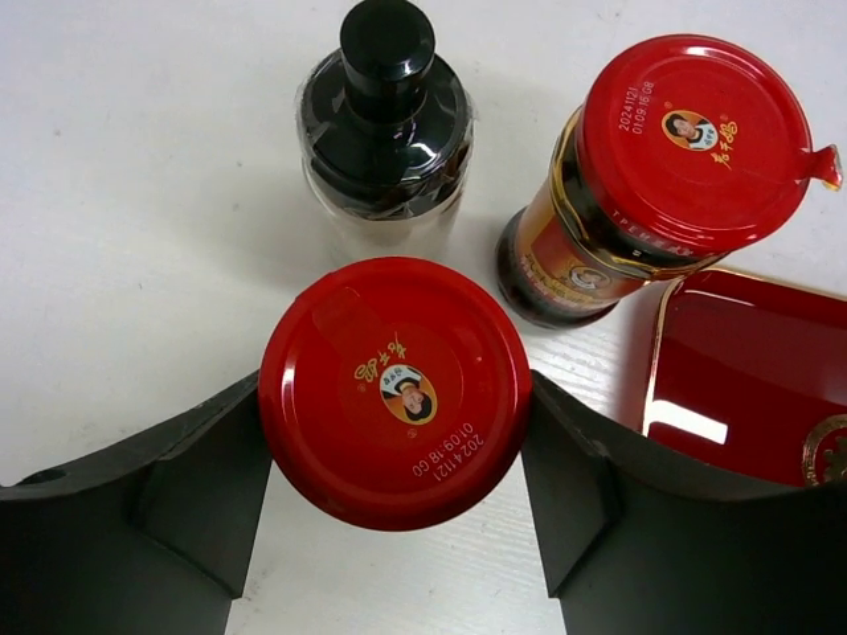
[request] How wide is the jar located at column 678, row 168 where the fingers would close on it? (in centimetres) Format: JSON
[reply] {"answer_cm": 6.2}
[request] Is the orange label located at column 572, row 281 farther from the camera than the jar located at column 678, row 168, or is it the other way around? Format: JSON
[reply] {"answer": "orange label"}
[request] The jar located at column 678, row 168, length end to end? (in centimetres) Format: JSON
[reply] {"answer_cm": 14.1}
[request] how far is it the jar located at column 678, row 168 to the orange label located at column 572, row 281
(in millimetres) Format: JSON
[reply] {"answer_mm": 69}
